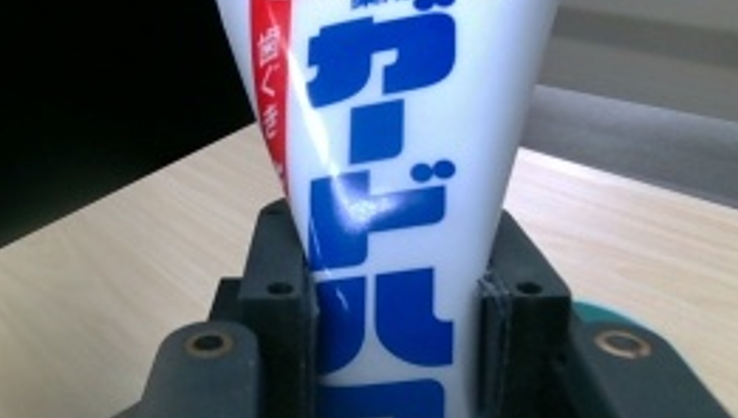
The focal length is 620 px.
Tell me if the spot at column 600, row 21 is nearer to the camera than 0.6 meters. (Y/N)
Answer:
N
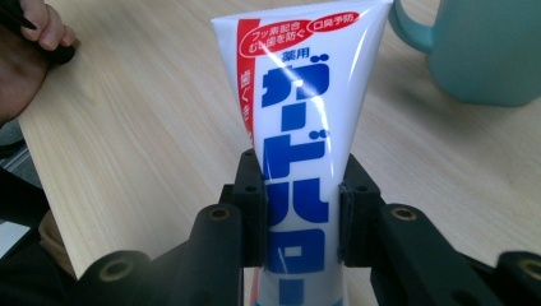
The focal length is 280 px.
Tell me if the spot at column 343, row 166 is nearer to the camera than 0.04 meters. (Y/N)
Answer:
N
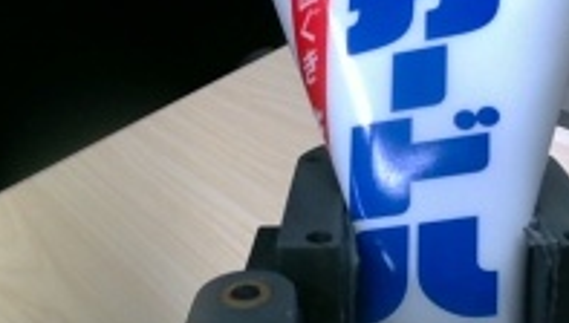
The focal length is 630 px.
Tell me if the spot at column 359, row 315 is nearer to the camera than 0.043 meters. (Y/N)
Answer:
N
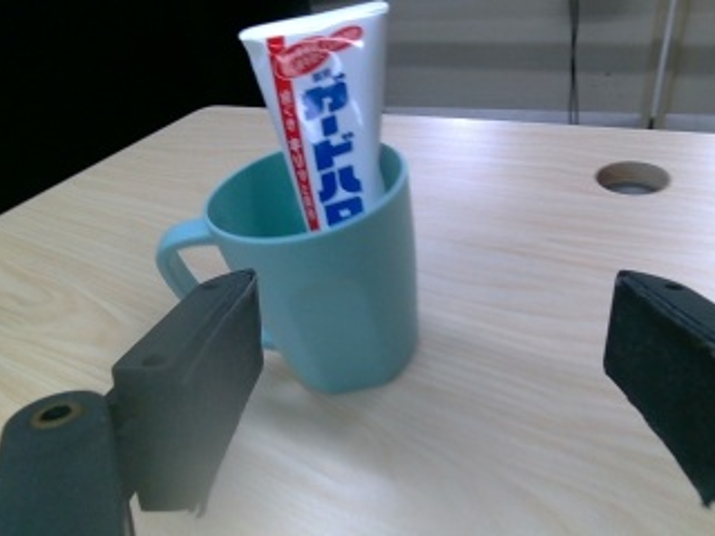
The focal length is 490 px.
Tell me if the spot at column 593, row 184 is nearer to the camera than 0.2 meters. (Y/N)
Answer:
N
